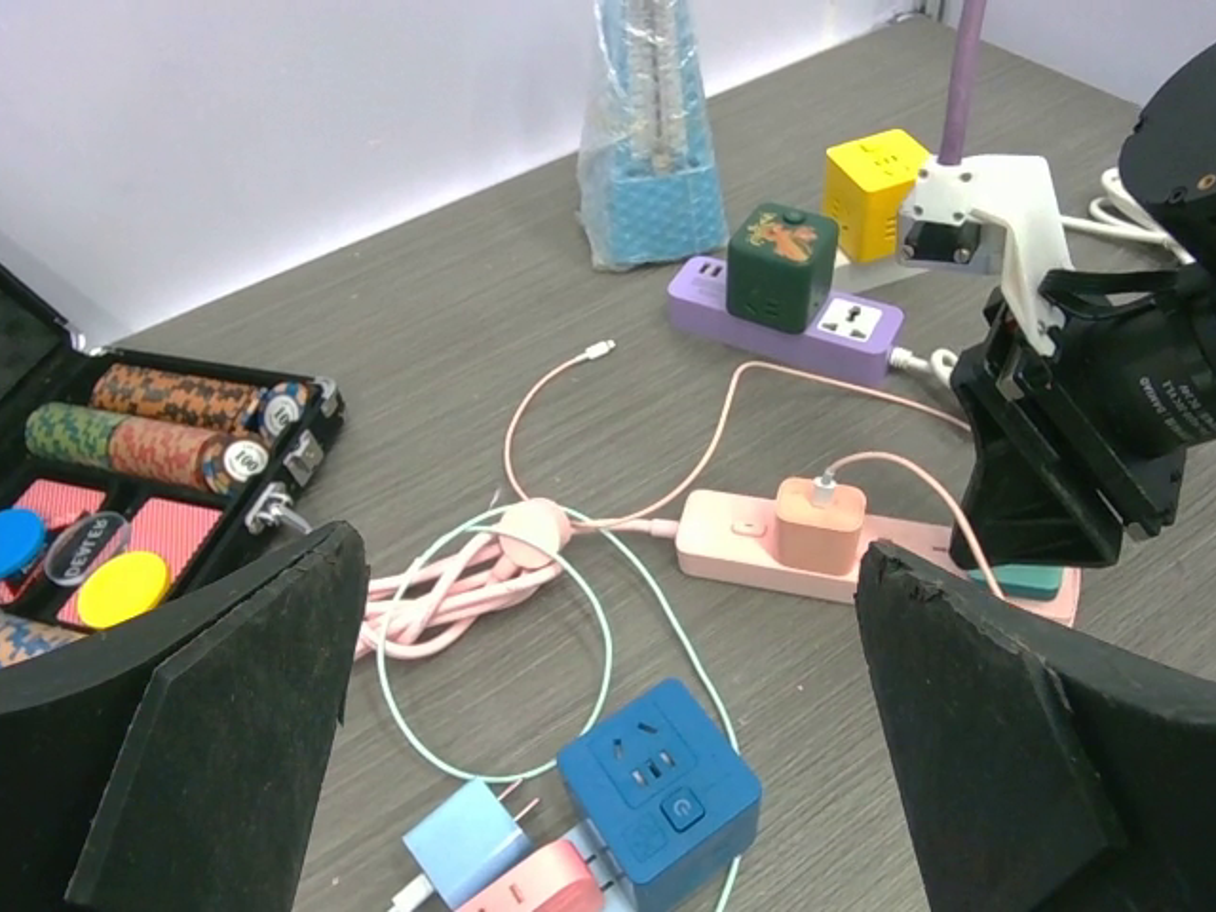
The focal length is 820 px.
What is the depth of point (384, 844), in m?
0.39
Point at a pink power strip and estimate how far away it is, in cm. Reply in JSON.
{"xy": [726, 523], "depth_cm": 45.0}
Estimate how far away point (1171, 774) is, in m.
0.07
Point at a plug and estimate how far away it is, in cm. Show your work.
Location: (665, 789)
Edges: (598, 841), (730, 747)
Size in pixels = √((730 - 598)² + (841 - 747)²) = 162 px
Physical size ≈ 5.9 cm
Distance = focal length × physical size / size in pixels = 820 × 5.9 / 162 = 29.9 cm
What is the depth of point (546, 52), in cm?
72.3
